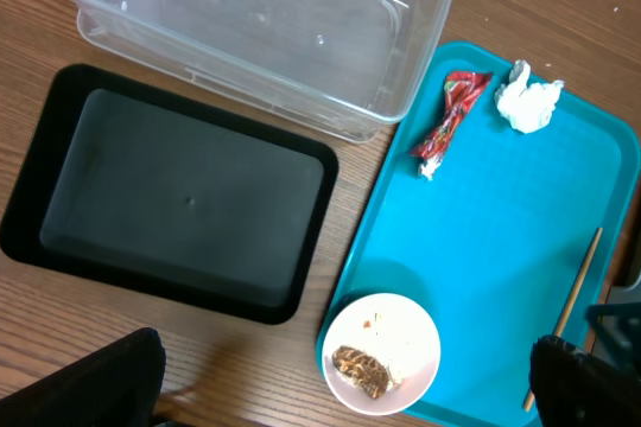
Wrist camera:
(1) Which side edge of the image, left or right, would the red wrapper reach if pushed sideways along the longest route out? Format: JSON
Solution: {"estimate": "left"}
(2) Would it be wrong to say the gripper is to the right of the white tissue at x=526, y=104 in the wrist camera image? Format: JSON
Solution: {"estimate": "yes"}
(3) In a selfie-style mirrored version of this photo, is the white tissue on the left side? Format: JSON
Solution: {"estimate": "yes"}
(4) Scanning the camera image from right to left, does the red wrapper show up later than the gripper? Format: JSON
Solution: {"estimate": "no"}
